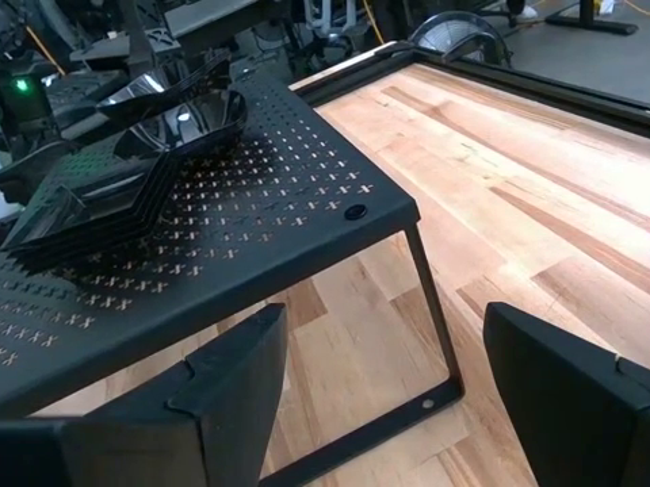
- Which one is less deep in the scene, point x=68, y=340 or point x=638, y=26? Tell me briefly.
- Should be point x=68, y=340.
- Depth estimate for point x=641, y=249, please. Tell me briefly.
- 27.9 centimeters or so.
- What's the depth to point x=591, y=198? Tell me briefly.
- Close to 33.4 centimeters.
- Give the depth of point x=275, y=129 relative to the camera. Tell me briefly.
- Close to 27.6 centimeters.
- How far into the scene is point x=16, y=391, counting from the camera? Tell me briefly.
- 16.0 centimeters or so.
